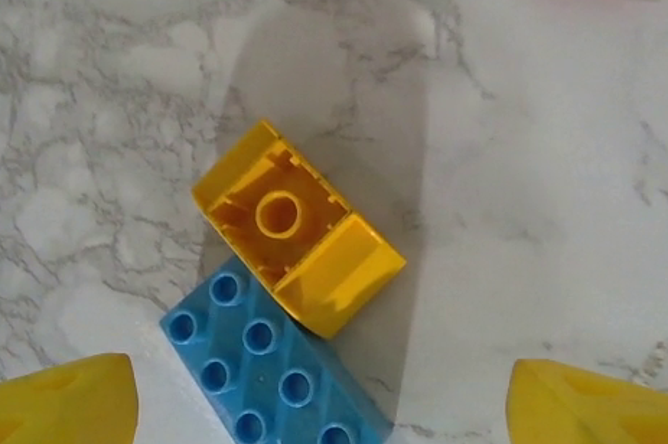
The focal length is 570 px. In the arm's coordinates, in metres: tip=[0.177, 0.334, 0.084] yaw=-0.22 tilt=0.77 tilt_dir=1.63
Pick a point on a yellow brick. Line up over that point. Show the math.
Yellow brick: pixel (297, 228)
Where the gripper would land: (390, 368)
Error right in the picture ≈ -0.020 m
Error up in the picture ≈ 0.036 m
Picture right, in the arm's axes = (cos(yaw), sin(yaw)) = (cos(-0.22), sin(-0.22)) = (0.976, -0.218)
Picture up, in the arm's axes = (-sin(yaw), cos(yaw)) = (0.218, 0.976)
Move = error right · picture right + error up · picture up = -0.020 · (0.976, -0.218) + 0.036 · (0.218, 0.976) = (-0.012, 0.039) m
New position = tip + move = (0.177, 0.334) + (-0.012, 0.039) = (0.165, 0.373) m
Distance to move = √((-0.012)² + 0.039²) = 0.041 m
Lined up already (within 0.02 m)? 0.041 ≥ 0.02, so no
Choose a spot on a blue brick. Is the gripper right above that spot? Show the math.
Blue brick: pixel (276, 401)
Where the gripper would land: (390, 368)
Error right in the picture ≈ -0.027 m
Error up in the picture ≈ -0.008 m
Picture right, in the arm's axes = (cos(yaw), sin(yaw)) = (cos(-0.22), sin(-0.22)) = (0.976, -0.218)
Picture up, in the arm's axes = (-sin(yaw), cos(yaw)) = (0.218, 0.976)
Move = error right · picture right + error up · picture up = -0.027 · (0.976, -0.218) + (-0.008) · (0.218, 0.976) = (-0.028, -0.002) m
New position = tip + move = (0.177, 0.334) + (-0.028, -0.002) = (0.149, 0.332) m
Distance to move = √((-0.028)² + (-0.002)²) = 0.028 m
Lined up (within 0.02 m)? 0.028 ≥ 0.02, so no
